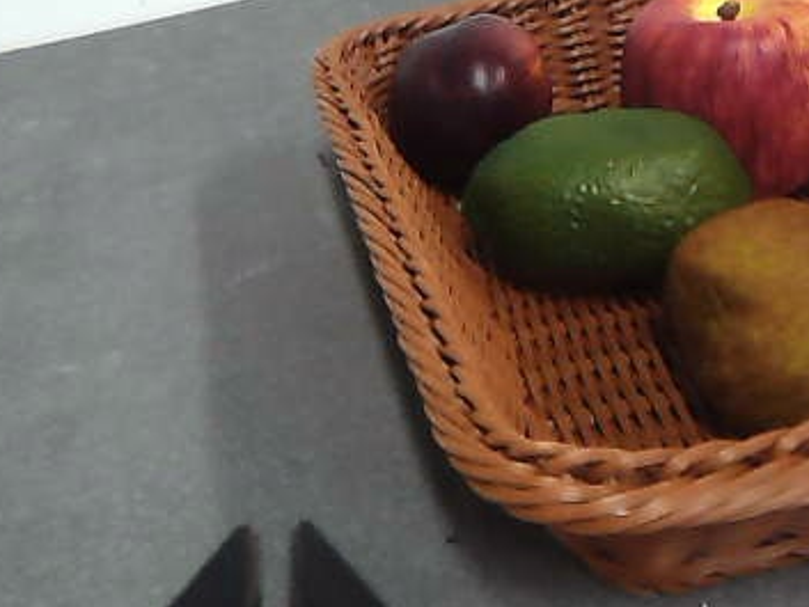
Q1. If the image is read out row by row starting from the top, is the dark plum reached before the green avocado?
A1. yes

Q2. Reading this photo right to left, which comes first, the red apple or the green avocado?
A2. the red apple

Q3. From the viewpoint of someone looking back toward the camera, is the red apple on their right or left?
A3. left

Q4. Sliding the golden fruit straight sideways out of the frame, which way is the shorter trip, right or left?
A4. right

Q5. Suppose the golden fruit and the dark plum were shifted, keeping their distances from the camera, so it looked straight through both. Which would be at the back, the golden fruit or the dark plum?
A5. the dark plum

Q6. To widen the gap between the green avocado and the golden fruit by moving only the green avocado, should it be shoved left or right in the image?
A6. left

